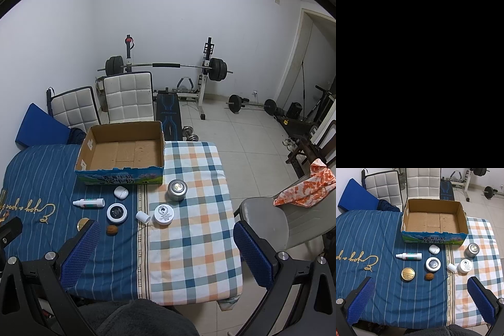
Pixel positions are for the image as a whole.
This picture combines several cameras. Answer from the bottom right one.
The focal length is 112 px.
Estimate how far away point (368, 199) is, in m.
0.969
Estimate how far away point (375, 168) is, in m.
1.120
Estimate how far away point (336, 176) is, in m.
0.564
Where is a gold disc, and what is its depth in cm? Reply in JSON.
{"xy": [408, 274], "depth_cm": 51.6}
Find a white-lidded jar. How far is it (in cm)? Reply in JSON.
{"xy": [464, 266], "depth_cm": 52.3}
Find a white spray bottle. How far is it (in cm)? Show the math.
Location: (409, 256)
Endpoints: (395, 256), (421, 256)
Size in the image = 421 - 395 = 26 px
True size ~ 13.7 cm
Distance from the camera = focal length * true size / size in the image = 112 * 13.7 / 26 = 59.0 cm
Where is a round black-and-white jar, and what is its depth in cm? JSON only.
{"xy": [433, 264], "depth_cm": 54.4}
